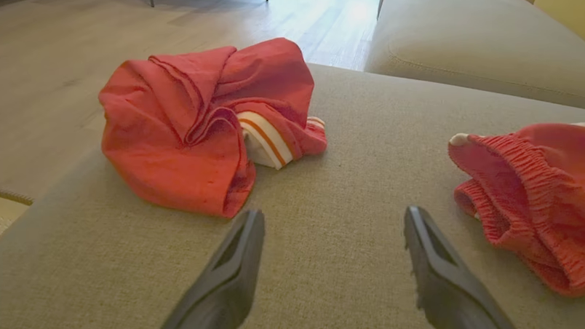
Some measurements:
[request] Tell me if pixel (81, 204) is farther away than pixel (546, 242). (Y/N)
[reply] Y
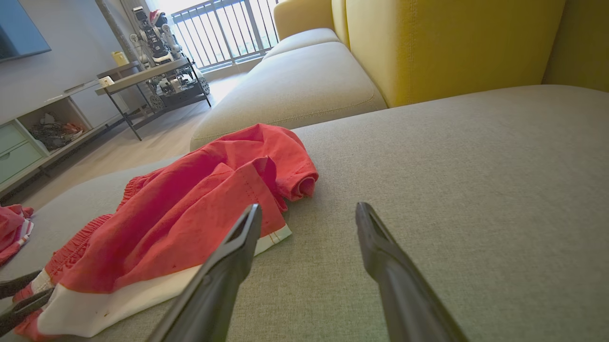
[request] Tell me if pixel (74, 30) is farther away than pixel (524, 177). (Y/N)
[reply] Y
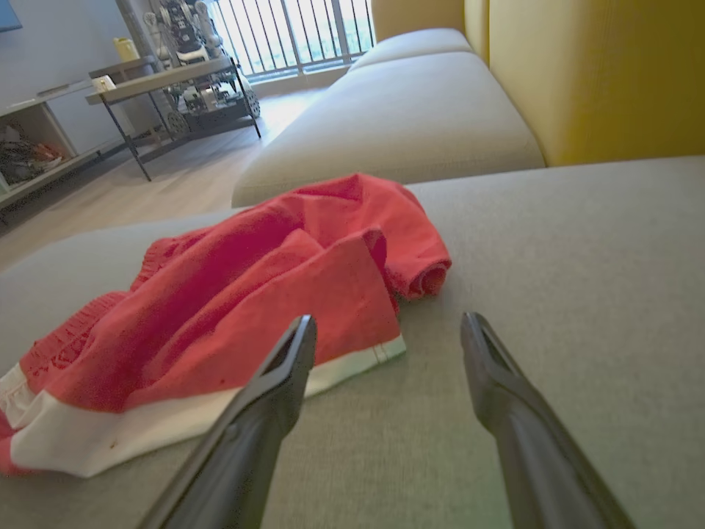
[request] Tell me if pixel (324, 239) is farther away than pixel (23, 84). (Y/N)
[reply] N
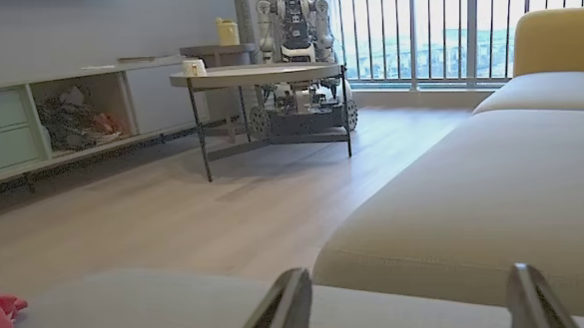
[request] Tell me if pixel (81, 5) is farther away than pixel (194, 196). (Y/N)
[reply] Y
